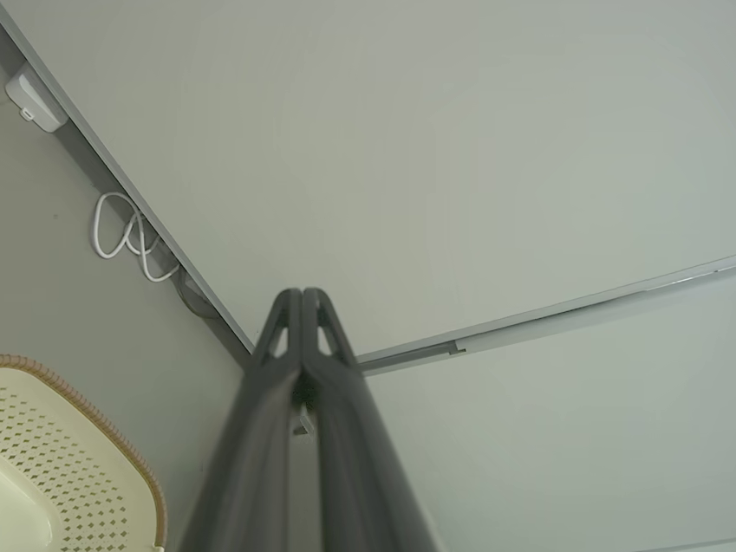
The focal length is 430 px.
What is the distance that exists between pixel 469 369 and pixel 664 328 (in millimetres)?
382

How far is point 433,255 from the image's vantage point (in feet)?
2.630

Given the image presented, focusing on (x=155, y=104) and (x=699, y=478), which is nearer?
(x=155, y=104)

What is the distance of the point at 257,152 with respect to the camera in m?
0.671

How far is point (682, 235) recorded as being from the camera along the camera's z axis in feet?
2.579

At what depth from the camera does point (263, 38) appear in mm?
576

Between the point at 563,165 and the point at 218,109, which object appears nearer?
the point at 218,109

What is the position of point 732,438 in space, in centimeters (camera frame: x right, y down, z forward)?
(87.6, 39.3, 108.9)

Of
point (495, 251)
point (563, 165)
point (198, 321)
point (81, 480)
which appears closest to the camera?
point (81, 480)

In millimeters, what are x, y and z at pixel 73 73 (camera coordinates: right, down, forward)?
(-449, -313, 582)

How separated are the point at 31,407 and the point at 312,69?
55.4cm

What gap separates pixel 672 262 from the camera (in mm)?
817

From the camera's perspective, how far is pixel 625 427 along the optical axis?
42.17 inches

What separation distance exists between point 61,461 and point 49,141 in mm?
520

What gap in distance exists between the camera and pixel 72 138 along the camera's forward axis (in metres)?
0.689

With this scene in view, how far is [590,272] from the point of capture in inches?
32.69

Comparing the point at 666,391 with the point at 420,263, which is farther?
the point at 666,391

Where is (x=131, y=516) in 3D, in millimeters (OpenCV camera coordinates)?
(-269, 277, 448)

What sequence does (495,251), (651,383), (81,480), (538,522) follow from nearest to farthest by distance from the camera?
(81,480) → (495,251) → (651,383) → (538,522)

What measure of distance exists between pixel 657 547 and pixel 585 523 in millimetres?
297

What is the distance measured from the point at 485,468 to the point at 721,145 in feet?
2.969

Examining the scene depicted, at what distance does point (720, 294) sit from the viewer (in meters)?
0.846

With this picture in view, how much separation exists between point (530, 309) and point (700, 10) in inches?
20.80
